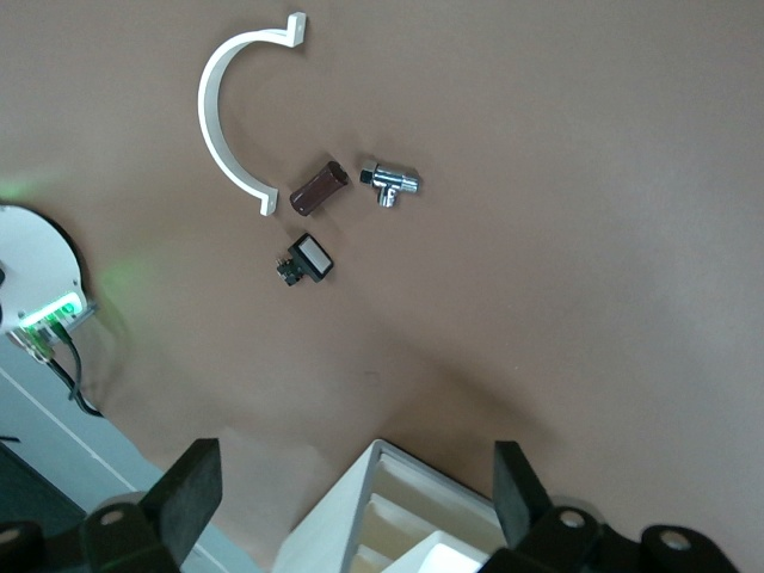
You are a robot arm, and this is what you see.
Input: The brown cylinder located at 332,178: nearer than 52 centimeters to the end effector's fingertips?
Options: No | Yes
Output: Yes
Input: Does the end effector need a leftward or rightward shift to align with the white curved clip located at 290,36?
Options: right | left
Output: left
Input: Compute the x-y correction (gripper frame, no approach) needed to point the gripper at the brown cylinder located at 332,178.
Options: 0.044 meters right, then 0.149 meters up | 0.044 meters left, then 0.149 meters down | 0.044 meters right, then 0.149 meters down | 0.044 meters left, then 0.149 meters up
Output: 0.044 meters left, then 0.149 meters up
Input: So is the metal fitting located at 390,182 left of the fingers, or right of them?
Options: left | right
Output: right
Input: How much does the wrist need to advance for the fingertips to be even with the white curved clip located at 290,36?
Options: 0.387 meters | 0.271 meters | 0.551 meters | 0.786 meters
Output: 0.271 meters
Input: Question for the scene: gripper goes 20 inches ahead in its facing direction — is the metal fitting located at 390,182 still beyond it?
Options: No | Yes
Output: No
